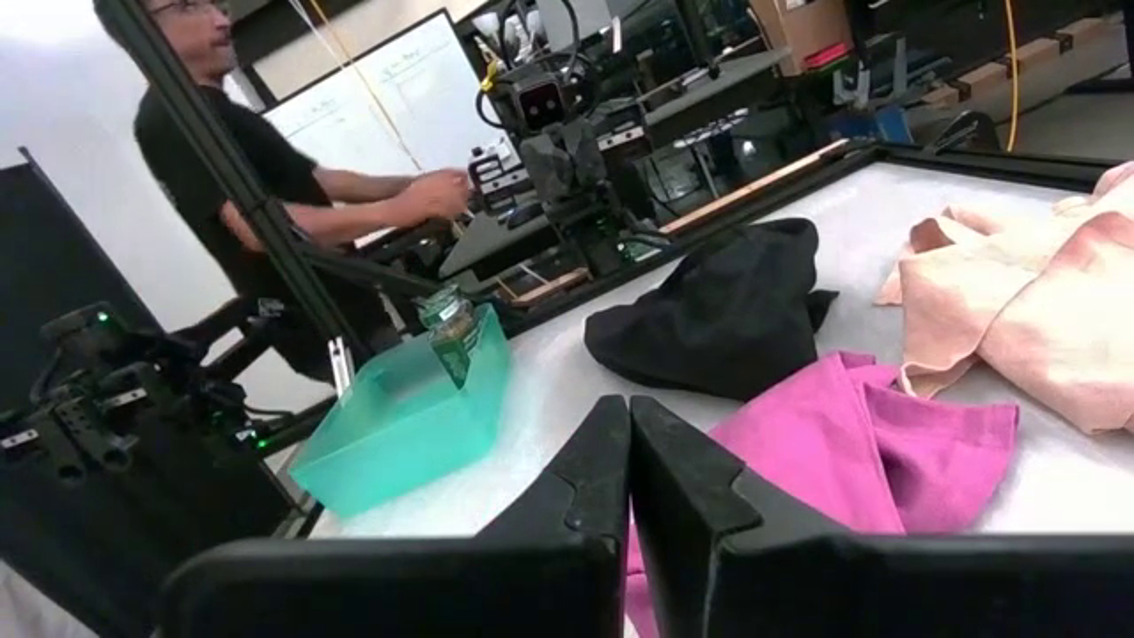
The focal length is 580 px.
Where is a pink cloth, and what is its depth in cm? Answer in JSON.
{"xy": [888, 458], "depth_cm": 27.4}
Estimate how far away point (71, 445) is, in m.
0.580
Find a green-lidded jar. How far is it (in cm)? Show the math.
Pixel: (447, 312)
Edge pixels: (433, 347), (477, 325)
Size in pixels = √((477 - 433)² + (347 - 325)²) = 49 px
Actual size ≈ 5.4 cm
Distance from the camera = focal length · actual size / size in pixels = 580 · 5.4 / 49 = 63.9 cm
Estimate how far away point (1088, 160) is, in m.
0.452
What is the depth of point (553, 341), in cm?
69.2
